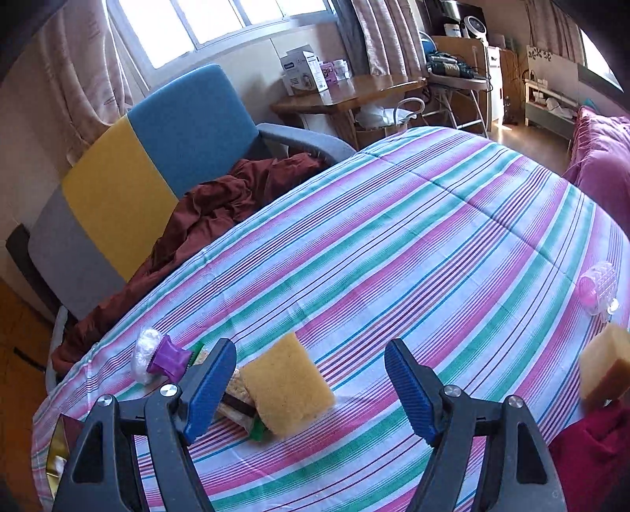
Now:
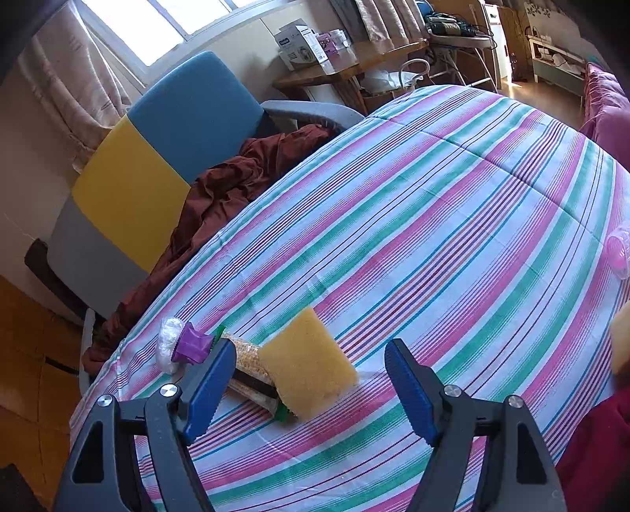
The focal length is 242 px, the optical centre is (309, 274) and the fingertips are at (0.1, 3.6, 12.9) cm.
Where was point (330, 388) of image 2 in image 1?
[309, 410]
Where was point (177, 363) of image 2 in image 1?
[152, 375]
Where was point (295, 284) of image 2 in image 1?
[276, 309]
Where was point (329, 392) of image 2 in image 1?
[308, 414]
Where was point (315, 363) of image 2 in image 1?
[296, 385]
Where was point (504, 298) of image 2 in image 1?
[476, 333]
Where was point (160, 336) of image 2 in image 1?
[137, 345]
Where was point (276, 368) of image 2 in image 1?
[257, 387]
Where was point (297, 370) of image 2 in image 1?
[278, 390]
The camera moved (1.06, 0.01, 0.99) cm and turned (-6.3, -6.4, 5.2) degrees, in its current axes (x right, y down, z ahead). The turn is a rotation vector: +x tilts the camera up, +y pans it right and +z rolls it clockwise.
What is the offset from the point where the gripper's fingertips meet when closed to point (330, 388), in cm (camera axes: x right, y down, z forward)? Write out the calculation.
Match in image 1: (309, 410)
Lens distortion: noticeable, but triangulation still works here
Corrected for the turn = (309, 410) rotated by (6.3, 6.4, -5.2) degrees = (346, 376)
Parallax in x = 346 − 330 = 16 px
Pixels from centre = 346 − 309 = 37 px
Depth = (focal length × move right − pixels from centre × move ahead) ÷ parallax = (242 × 1.06 − 37 × 0.99) ÷ 16 = (256.52 − 36.63) ÷ 16 = 219.89 ÷ 16 = 13.7 cm
Right of the camera ≈ 1.3 cm
Down from the camera ≈ 6.9 cm
From the fingertips = (right, down, depth) − fingertips = (1.3, 6.9, 13.7) − (0.1, 3.6, 12.9) = (1.2, 3.3, 0.8) cm
Between the fingers? no
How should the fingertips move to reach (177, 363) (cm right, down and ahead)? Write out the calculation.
Match in image 1: (152, 375)
Lens distortion: too large to triangulate
Depth ≈ 25.8 cm
Right of the camera ≈ -16.7 cm
Down from the camera ≈ 11.2 cm
From the fingertips = (right, down, depth) − fingertips = (-16.7, 11.2, 25.8) − (0.1, 3.6, 12.9) = (-16.8, 7.6, 12.9) cm
Between the fingers? no
